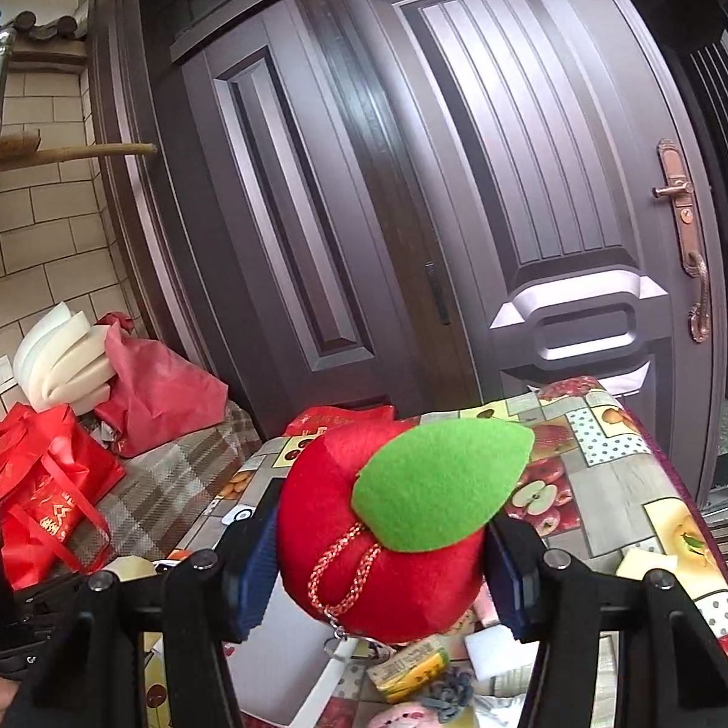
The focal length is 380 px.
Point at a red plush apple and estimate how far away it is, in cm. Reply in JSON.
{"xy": [385, 508], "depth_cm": 8.0}
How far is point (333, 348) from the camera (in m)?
1.096
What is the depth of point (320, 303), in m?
1.046
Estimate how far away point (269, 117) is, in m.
0.838
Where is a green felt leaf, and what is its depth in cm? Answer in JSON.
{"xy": [440, 480], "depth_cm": 7.8}
